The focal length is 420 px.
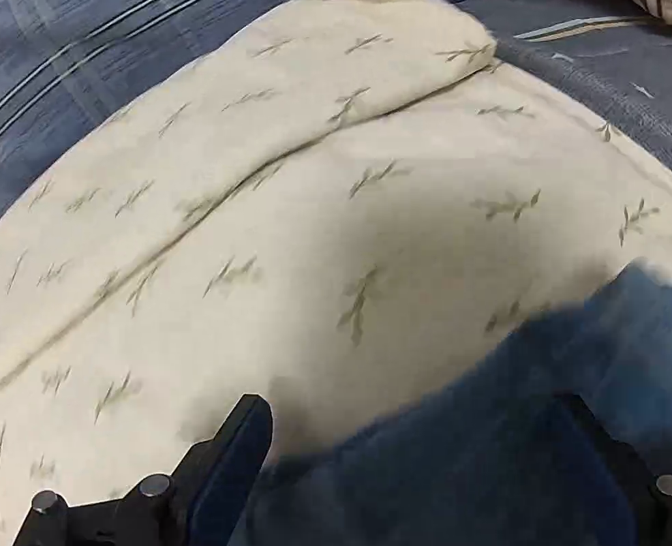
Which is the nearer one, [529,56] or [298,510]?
[298,510]

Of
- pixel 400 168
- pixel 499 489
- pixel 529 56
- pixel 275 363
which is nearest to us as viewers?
pixel 499 489

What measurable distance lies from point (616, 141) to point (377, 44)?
12.4 cm

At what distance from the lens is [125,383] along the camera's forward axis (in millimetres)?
155

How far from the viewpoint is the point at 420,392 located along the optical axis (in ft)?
0.391

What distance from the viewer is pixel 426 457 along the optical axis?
10.5cm

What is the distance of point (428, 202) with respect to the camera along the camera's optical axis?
0.489ft

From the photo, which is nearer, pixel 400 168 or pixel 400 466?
pixel 400 466

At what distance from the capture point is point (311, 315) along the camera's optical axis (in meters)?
0.138

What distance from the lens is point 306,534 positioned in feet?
0.340

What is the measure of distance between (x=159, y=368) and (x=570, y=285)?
156 millimetres

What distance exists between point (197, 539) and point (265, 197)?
128 millimetres

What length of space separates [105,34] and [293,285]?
21.9 centimetres

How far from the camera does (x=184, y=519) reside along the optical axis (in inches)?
2.60

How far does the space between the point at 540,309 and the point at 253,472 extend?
3.94 inches

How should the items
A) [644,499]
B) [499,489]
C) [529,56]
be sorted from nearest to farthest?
[644,499], [499,489], [529,56]

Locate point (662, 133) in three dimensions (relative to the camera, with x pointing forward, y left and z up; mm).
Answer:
(147, -152, 70)

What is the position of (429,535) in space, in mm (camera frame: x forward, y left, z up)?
(94, -22, -70)

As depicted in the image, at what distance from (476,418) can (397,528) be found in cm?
3.8

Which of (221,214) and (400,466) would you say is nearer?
(400,466)

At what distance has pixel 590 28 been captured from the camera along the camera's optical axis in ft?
0.670

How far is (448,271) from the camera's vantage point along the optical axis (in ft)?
0.444

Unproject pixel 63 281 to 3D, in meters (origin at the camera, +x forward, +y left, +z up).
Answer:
(0.188, 0.147, -0.003)
